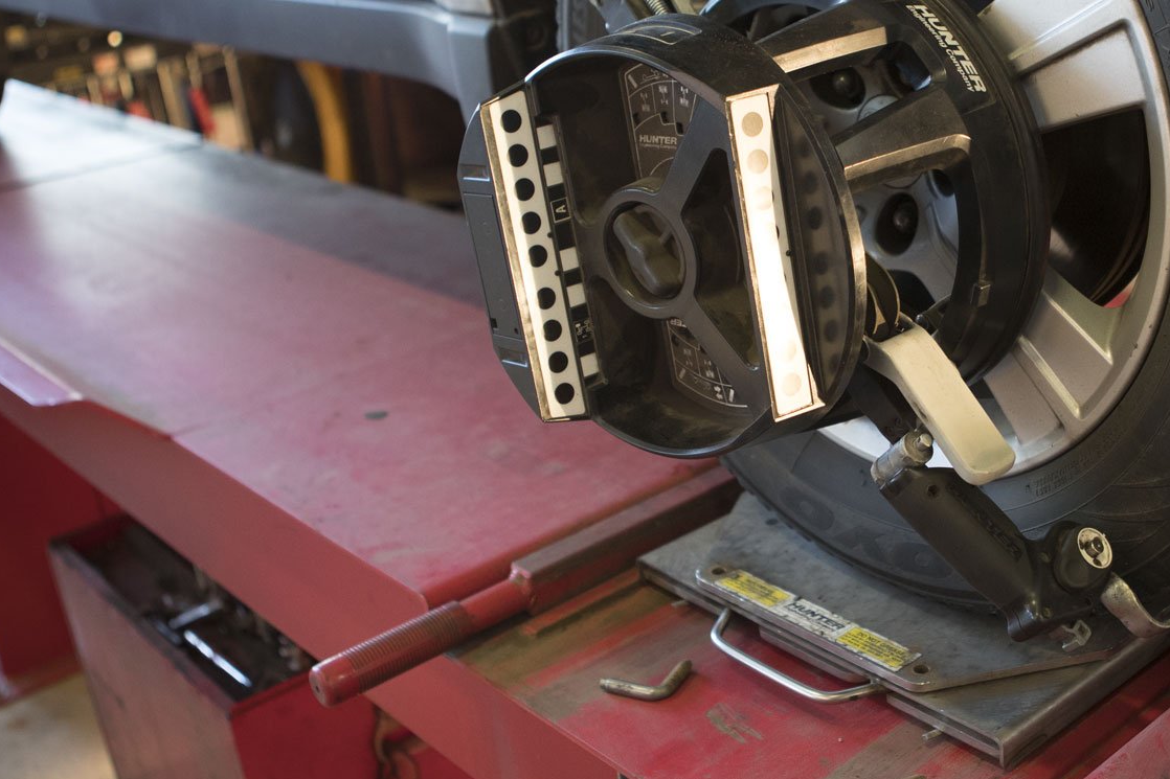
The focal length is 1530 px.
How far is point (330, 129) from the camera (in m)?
4.879
